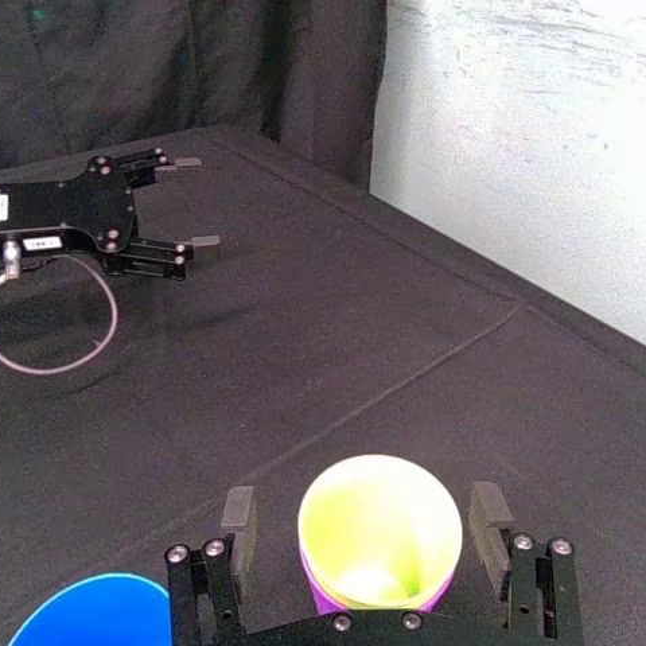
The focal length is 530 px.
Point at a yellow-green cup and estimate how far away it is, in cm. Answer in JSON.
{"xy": [380, 524], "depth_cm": 23.8}
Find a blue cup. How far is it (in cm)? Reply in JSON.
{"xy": [106, 608], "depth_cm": 20.8}
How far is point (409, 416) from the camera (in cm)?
37.2
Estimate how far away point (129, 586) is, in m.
0.202
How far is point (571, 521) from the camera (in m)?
0.310
